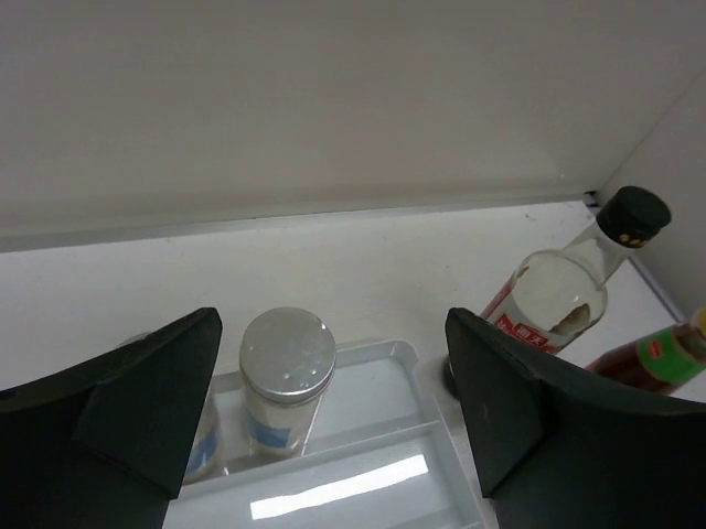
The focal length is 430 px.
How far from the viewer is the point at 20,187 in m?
0.414

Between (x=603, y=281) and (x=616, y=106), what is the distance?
14.78 inches

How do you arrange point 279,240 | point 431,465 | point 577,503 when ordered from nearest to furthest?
point 577,503
point 431,465
point 279,240

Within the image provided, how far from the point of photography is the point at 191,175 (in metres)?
0.457

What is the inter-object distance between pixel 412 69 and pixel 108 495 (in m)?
0.422

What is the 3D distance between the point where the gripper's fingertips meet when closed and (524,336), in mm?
211

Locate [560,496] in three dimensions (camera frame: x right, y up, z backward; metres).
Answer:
(0.036, -0.037, -0.070)

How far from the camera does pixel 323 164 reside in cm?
49.2

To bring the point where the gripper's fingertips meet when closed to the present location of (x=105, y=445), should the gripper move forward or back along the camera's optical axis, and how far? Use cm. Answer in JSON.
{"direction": "back", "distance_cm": 6.5}

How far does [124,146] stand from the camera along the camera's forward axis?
40.5 cm

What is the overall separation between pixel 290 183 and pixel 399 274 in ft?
0.547

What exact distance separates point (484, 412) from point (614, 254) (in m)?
0.196

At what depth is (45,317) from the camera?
0.398m

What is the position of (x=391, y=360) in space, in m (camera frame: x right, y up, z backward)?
(0.046, -0.090, -0.427)

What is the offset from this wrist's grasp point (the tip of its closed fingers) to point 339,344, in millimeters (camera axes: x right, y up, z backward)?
(-1, -57, -282)

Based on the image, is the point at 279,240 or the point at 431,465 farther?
the point at 279,240

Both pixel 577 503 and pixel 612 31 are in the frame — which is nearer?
pixel 577 503

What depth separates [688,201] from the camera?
0.557m

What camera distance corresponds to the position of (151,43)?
13.15 inches

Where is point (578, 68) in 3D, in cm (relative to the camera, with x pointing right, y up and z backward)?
(25.6, 22.1, -46.6)

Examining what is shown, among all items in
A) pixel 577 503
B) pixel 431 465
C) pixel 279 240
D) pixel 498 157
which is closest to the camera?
pixel 577 503

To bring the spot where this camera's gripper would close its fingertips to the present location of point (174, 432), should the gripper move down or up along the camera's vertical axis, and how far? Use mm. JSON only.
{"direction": "down", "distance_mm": 27}

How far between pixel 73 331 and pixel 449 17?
0.445m

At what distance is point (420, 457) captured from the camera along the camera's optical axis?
0.377 metres

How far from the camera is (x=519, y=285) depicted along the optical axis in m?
0.307

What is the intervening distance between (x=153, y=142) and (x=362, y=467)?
0.355 m

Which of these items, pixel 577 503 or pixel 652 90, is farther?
pixel 652 90
